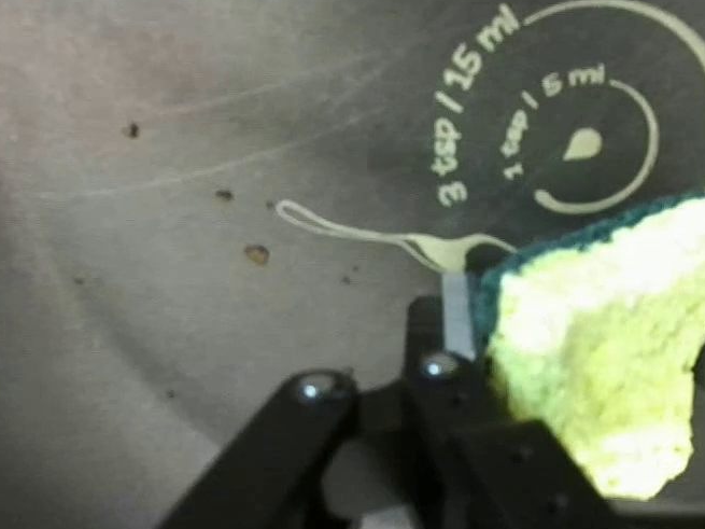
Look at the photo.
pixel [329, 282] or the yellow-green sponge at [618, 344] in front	the yellow-green sponge at [618, 344]
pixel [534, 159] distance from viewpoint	15.6 centimeters
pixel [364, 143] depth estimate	15.8 centimeters
